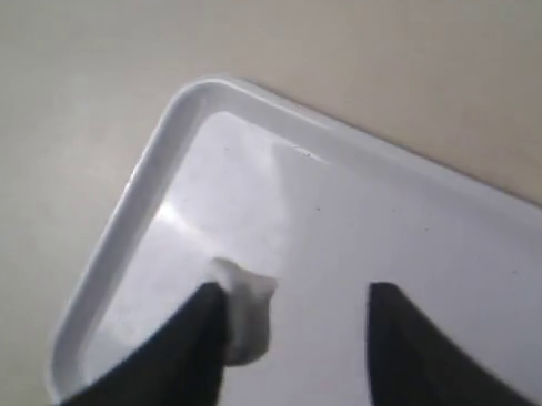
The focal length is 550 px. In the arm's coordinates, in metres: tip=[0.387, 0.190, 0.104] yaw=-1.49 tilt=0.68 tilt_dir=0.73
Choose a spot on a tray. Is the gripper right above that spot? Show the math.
Tray: pixel (447, 267)
Spot straight below the gripper: (419, 299)
Gap right in the picture ≈ 0.012 m
Gap up in the picture ≈ 0.013 m
Picture right, in the arm's axes = (cos(yaw), sin(yaw)) = (cos(-1.49), sin(-1.49)) = (0.081, -0.997)
Picture up, in the arm's axes = (-sin(yaw), cos(yaw)) = (0.997, 0.081)
Move = gap right × picture right + gap up × picture up = 0.012 × (0.081, -0.997) + 0.013 × (0.997, 0.081) = (0.014, -0.011) m
New position = tip + move = (0.387, 0.190) + (0.014, -0.011) = (0.401, 0.179) m
Distance to move = √(0.014² + (-0.011)²) = 0.018 m
Lined up (within 0.02 m)? 0.018 < 0.02, so yes
